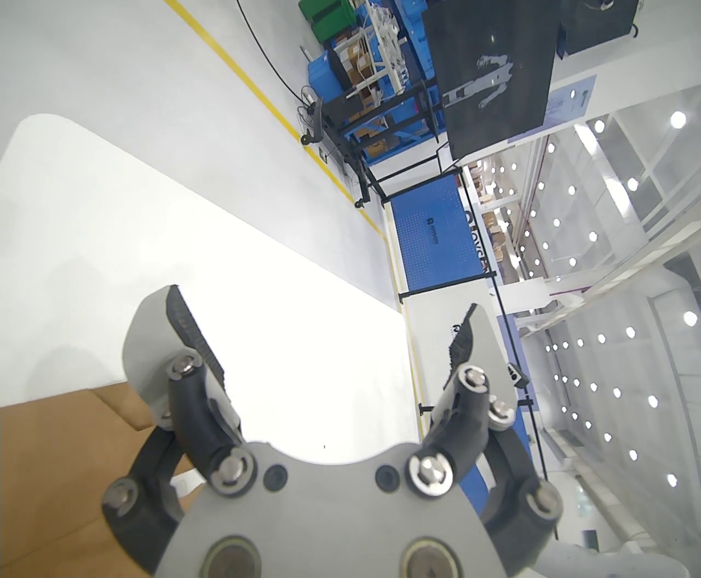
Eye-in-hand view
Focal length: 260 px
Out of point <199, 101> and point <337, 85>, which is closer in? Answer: Point <199, 101>
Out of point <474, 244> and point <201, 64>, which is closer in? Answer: Point <201, 64>
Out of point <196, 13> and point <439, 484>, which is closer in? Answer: Point <439, 484>
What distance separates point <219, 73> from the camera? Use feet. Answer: 4.4 ft
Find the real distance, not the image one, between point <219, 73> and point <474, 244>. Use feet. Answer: 10.5 ft
